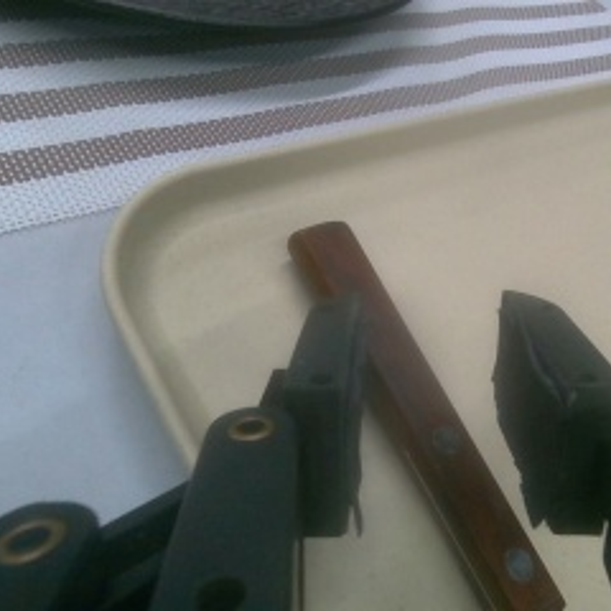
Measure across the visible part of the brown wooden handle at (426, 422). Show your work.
Actual size ~ 1.5 cm
Opposite edges: (392, 442), (452, 408)
Apparent size = sqrt((452 - 392)**2 + (442 - 408)**2) = 69 px
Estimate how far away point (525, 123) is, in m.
0.21
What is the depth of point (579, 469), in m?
0.07
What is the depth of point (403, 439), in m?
0.12
